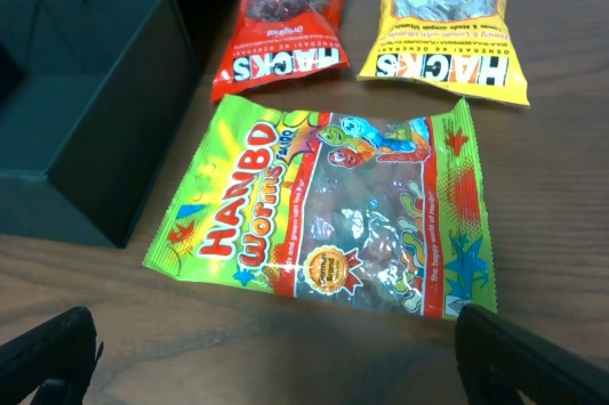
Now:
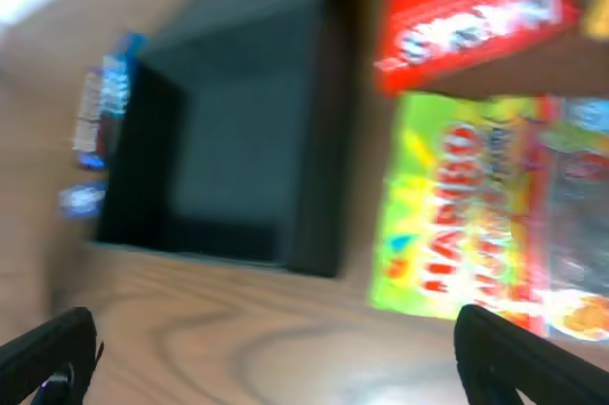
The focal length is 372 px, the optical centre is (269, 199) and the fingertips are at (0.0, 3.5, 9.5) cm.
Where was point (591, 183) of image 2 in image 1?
[344, 168]
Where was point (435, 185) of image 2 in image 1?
[233, 165]
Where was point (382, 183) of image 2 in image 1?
[192, 158]
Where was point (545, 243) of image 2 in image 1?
[305, 205]
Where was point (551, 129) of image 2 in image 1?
[323, 131]
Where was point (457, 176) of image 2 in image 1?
[251, 159]
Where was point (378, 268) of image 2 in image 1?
[164, 230]
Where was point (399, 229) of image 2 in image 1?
[194, 199]
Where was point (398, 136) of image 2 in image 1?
[212, 124]
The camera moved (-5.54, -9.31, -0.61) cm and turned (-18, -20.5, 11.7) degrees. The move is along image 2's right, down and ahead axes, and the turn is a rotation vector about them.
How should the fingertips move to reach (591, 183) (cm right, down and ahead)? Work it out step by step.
Match in image 1: (344, 168)
Lens distortion: small
Without the rotation = (344, 168) rotated by (18, 20.5, -11.7) degrees = (492, -9)
Shift in y = -9 - 183 = -192 px
Pixels from centre = -9 - 199 = -208 px
Depth = (focal length · move down - pixels from centre · move ahead) / shift = (372 · (-9.31) - (-208) · (-0.61)) / (-192) = (-3463.32 - 126.88) / (-192) = -3590.2 / (-192) = 18.7 cm
Right of the camera ≈ 16.4 cm
Down from the camera ≈ -0.9 cm
Offset = (right, down, depth) - fingertips = (16.4, -0.9, 18.7) - (0.0, 3.5, 9.5) = (16.4, -4.4, 9.2) cm
Between the fingers? no
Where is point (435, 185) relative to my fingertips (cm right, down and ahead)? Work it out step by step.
Match in image 1: (233, 165)
Lens distortion: small
Without the rotation = (233, 165) rotated by (18, 20.5, -11.7) degrees = (351, 31)
Shift in y = 31 - 185 = -154 px
Pixels from centre = 31 - 199 = -168 px
Depth = (focal length · move down - pixels from centre · move ahead) / shift = (372 · (-9.31) - (-168) · (-0.61)) / (-154) = (-3463.32 - 102.48) / (-154) = -3565.8 / (-154) = 23.2 cm
Right of the camera = (x - centre x) · depth / focal length = (435 - 269) · 23.2 / 372 = 10.4 cm
Down from the camera = (y - centre y) · depth / focal length = (185 - 199) · 23.2 / 372 = -0.9 cm
Offset = (right, down, depth) - fingertips = (10.4, -0.9, 23.2) - (0.0, 3.5, 9.5) = (10.4, -4.4, 13.7) cm
Between the fingers? no
